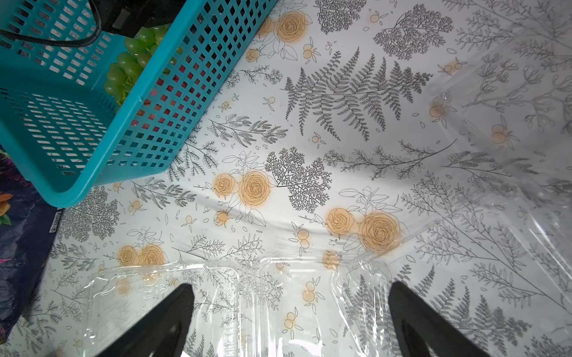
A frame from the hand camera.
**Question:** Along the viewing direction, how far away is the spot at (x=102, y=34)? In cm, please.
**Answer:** Roughly 29.3 cm from the viewpoint.

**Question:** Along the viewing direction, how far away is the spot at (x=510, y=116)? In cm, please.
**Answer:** Roughly 18.9 cm from the viewpoint.

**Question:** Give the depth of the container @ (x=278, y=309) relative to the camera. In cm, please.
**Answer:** Around 22.5 cm.

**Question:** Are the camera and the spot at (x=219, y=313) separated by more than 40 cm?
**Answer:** no

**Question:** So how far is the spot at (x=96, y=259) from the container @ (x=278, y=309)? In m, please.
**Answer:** 0.280 m

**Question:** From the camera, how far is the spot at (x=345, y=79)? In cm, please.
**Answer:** Roughly 23.0 cm from the viewpoint.

